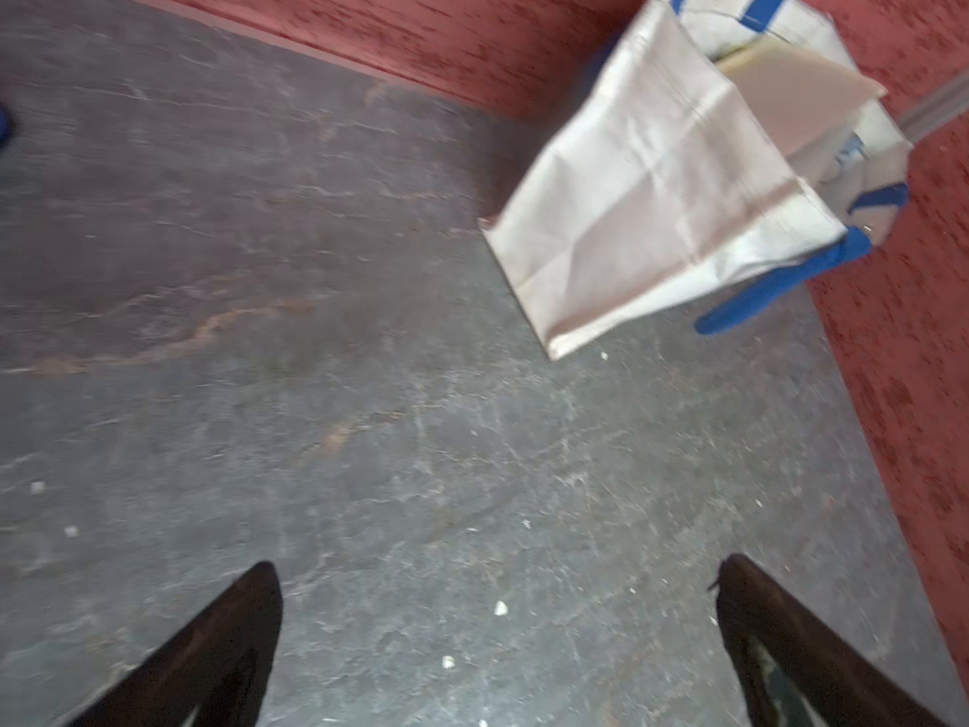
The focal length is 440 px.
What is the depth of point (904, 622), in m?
0.522
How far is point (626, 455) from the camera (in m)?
0.427
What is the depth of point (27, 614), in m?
0.222
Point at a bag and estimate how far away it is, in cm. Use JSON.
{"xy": [726, 144], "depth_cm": 27.1}
